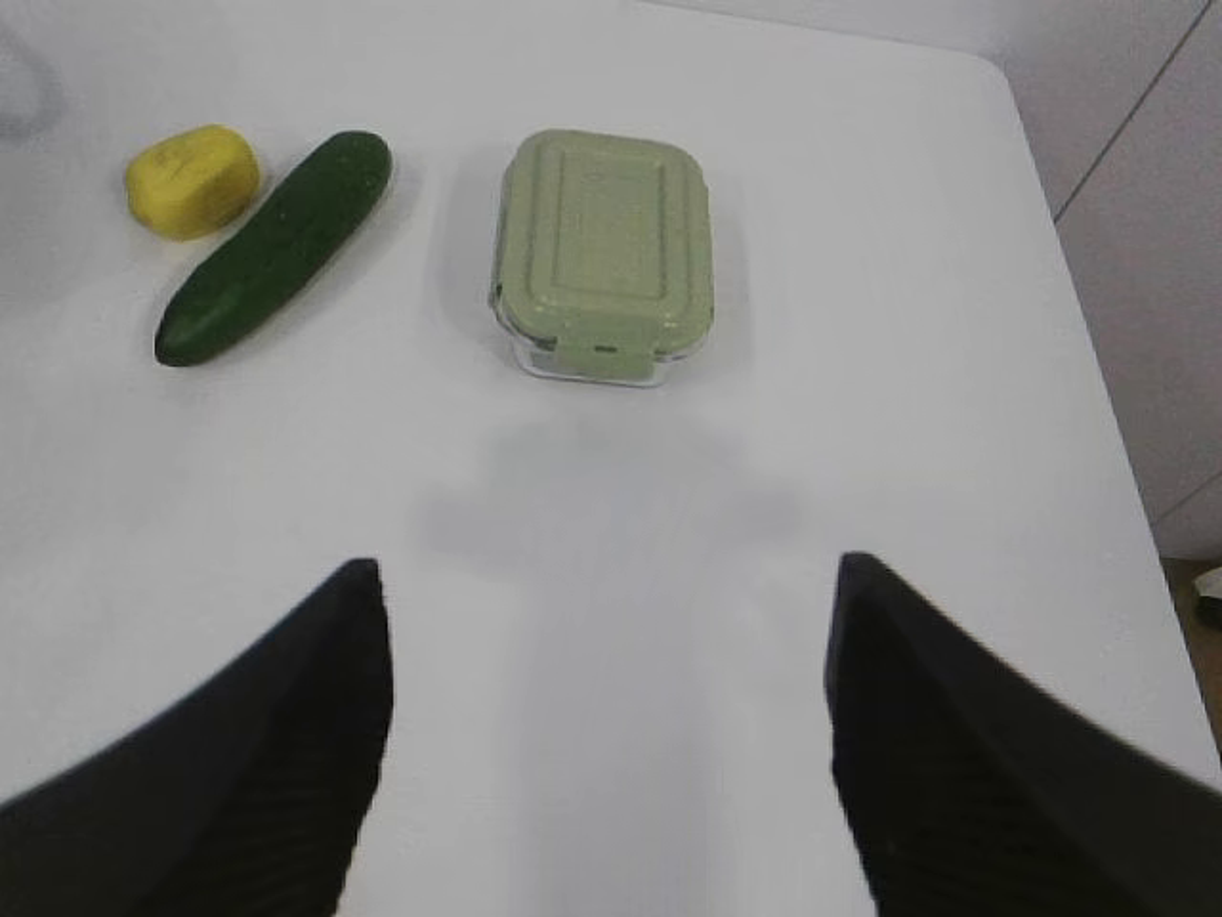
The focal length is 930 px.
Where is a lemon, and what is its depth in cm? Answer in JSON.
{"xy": [193, 182], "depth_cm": 47.2}
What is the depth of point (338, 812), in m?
0.099
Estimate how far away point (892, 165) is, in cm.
60.5
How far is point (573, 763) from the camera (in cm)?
38.7
